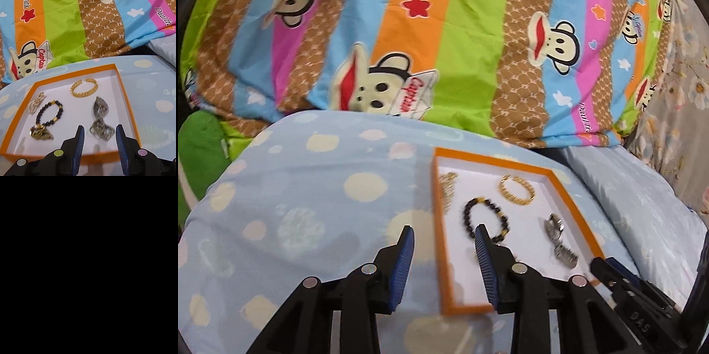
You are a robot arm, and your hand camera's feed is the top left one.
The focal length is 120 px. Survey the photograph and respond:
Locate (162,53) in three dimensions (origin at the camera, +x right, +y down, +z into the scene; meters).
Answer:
(0.199, -0.099, 0.288)

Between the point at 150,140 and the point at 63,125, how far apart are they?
14.0 centimetres

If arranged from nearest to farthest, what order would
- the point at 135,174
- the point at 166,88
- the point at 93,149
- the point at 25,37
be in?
the point at 135,174 < the point at 93,149 < the point at 166,88 < the point at 25,37

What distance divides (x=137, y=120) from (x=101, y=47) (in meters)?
0.294

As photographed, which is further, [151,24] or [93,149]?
[151,24]

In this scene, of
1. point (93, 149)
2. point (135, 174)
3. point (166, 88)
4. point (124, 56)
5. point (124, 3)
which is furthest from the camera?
point (124, 3)

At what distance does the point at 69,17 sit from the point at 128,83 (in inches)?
13.35

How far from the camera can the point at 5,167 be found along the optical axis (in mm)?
150

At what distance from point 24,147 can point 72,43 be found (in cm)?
36.8

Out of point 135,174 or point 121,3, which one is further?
point 121,3

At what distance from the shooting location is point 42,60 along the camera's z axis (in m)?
0.460

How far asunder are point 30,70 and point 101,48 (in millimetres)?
281

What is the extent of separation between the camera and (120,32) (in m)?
0.375

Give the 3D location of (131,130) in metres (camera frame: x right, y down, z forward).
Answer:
(0.059, 0.058, 0.155)

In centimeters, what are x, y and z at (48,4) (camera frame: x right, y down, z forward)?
(-17.2, -35.4, 42.6)

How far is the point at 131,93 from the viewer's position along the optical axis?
0.225 m

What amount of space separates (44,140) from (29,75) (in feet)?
1.046

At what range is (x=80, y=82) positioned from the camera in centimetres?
29.4

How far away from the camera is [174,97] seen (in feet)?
0.599

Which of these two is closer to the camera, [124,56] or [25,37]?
[124,56]

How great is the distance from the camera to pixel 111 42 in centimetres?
39.0

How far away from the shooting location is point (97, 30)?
42.3cm

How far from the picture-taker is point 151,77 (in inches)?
9.85
